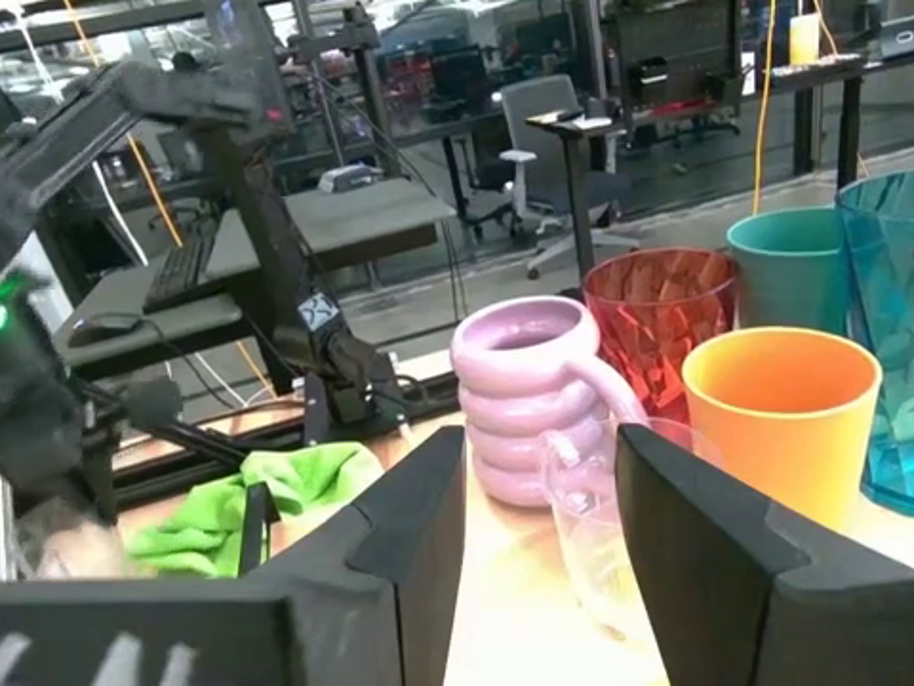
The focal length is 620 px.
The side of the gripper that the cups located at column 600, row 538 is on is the right.
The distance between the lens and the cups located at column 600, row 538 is 0.274m.
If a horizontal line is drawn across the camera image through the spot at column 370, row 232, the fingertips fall below it.
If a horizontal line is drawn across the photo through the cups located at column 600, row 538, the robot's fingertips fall above it.
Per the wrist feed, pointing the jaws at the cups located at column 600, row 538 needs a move down.
